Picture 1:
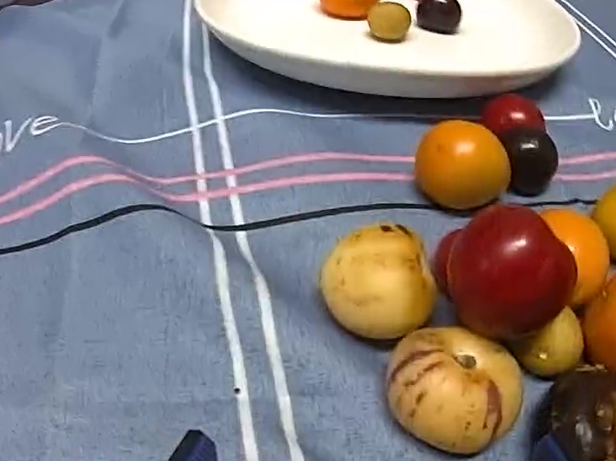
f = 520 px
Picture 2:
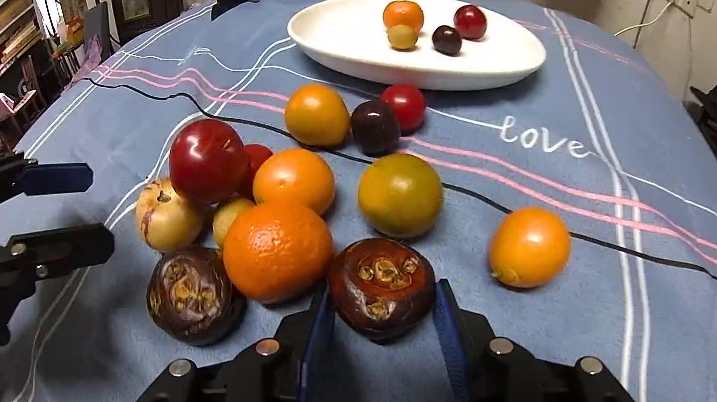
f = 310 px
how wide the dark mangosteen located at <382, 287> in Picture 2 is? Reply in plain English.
Something like 3.9 centimetres.
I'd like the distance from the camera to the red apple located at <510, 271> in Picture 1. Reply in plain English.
Somewhere near 13.9 centimetres.
